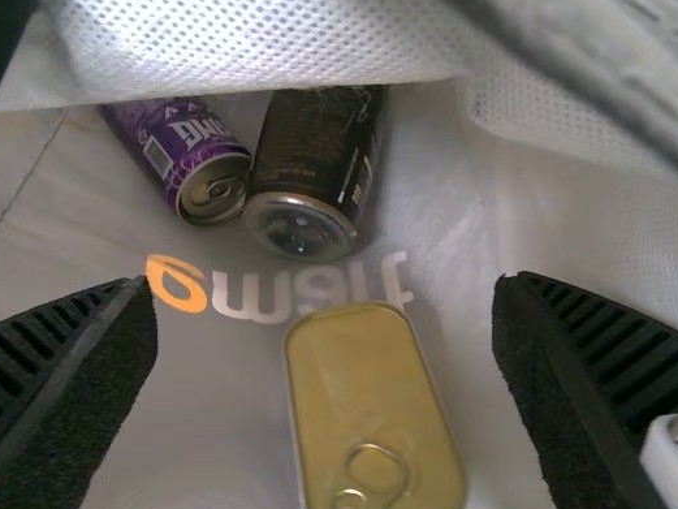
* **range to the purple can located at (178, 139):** 27.3 centimeters.
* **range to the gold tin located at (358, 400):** 20.1 centimeters.
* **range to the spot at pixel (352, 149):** 27.1 centimeters.
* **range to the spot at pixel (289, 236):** 27.7 centimeters.
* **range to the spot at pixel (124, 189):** 31.5 centimeters.
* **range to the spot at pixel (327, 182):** 25.9 centimeters.
